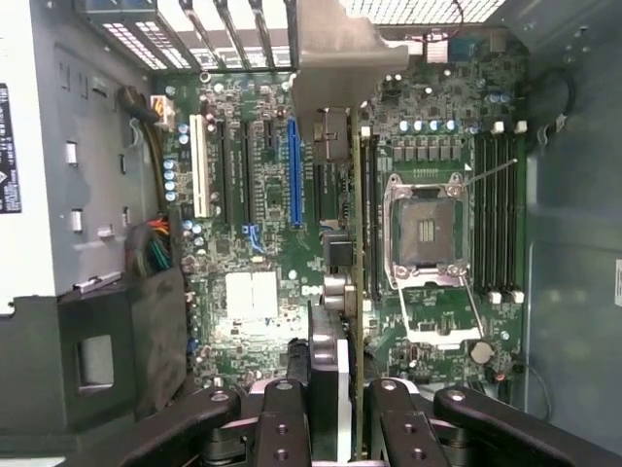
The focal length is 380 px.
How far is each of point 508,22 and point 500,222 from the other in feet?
0.521

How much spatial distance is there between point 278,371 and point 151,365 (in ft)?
0.426

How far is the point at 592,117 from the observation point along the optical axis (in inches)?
10.22

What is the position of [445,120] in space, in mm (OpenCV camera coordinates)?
(119, -104, 335)

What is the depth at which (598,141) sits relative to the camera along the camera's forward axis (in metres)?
0.255

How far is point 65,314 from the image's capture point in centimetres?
19.9

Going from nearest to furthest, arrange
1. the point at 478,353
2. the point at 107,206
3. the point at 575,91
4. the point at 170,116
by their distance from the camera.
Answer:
the point at 107,206 < the point at 575,91 < the point at 170,116 < the point at 478,353

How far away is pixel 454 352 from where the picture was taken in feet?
1.158

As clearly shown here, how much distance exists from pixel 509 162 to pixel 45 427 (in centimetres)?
38.4

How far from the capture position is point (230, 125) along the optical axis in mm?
333

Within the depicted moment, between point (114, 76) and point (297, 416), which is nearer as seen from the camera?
point (297, 416)

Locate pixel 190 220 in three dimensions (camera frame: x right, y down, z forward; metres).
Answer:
(-0.106, -0.015, 0.337)

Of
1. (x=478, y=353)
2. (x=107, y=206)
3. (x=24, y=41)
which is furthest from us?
(x=478, y=353)

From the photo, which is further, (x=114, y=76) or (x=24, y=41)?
(x=114, y=76)

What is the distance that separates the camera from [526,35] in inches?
10.88

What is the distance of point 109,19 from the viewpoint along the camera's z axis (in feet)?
0.753

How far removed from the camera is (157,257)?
12.16 inches

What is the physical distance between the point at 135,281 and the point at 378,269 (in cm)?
20.0

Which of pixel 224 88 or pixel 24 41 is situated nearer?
pixel 24 41

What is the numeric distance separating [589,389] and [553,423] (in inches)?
2.55

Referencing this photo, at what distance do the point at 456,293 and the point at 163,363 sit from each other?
0.254 meters

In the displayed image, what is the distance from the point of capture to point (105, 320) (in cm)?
21.6

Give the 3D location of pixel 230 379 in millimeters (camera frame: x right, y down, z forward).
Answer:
(-73, 131, 353)
